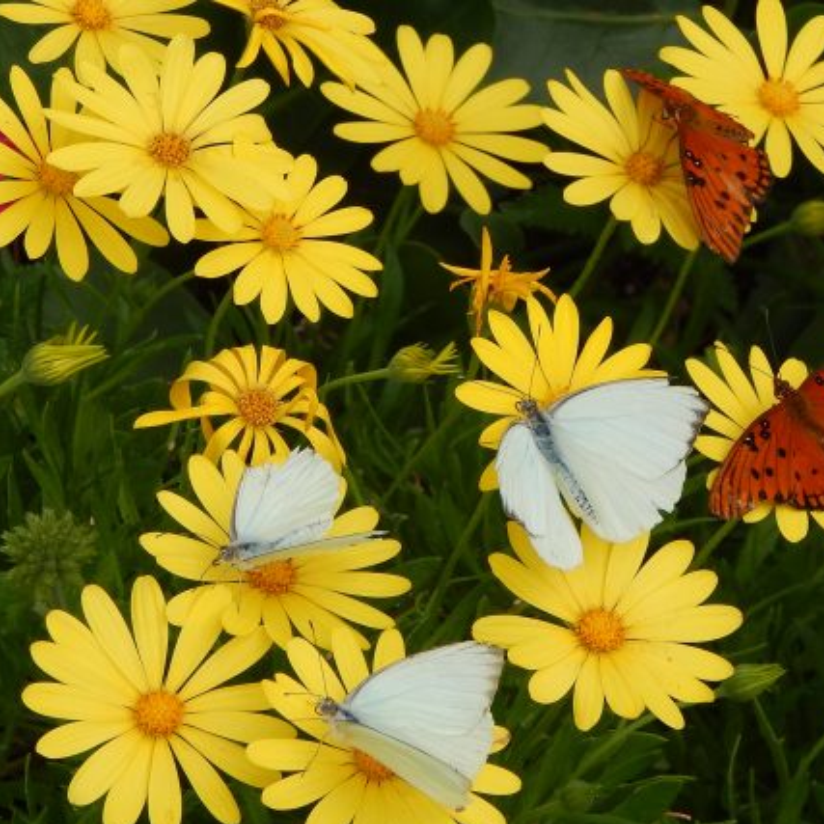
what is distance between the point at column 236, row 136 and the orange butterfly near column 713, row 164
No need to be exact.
12 centimetres
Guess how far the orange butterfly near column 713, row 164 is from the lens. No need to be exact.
74 centimetres
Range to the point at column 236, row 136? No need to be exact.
69 centimetres
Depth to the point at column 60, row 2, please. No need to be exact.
74 centimetres
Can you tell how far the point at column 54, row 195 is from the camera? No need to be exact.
69 centimetres
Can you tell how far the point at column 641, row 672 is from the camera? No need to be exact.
65 centimetres
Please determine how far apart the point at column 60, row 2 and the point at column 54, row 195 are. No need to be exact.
7 centimetres
